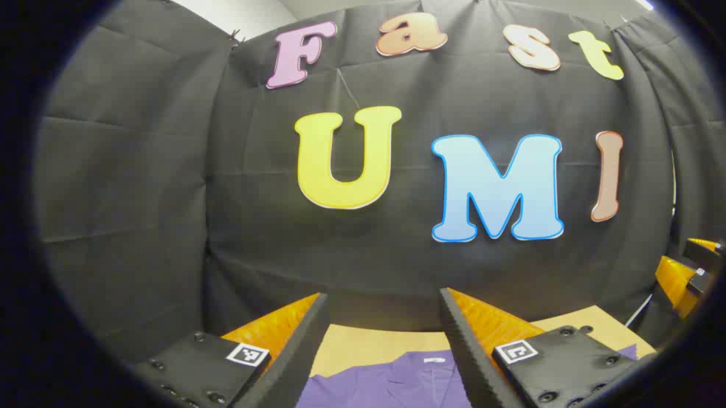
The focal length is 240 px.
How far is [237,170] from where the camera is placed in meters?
0.898

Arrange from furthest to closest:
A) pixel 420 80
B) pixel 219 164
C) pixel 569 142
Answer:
pixel 219 164
pixel 420 80
pixel 569 142

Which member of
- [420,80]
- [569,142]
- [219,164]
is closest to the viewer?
[569,142]

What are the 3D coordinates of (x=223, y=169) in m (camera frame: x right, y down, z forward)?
(-0.639, -0.164, 0.927)

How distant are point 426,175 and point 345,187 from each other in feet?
0.853

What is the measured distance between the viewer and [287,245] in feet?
2.610

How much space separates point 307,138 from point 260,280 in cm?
64.7

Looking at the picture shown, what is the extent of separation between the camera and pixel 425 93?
68.5 cm

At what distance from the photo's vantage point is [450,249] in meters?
0.641

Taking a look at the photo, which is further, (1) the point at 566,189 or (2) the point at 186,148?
(2) the point at 186,148

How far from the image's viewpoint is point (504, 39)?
566mm

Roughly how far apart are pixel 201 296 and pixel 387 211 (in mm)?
984

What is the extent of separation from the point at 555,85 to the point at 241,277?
1451mm

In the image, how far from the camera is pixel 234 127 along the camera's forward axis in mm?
929

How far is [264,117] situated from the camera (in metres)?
0.882

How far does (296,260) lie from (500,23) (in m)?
1.337

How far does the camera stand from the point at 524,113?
0.565 meters

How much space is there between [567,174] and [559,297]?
1.400 ft

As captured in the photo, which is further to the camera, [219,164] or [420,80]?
[219,164]

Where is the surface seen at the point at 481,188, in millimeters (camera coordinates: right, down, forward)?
(341, -47, 619)

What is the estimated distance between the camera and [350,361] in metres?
0.528

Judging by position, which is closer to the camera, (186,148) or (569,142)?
(569,142)

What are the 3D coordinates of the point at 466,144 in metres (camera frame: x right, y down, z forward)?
(0.308, -0.201, 0.635)
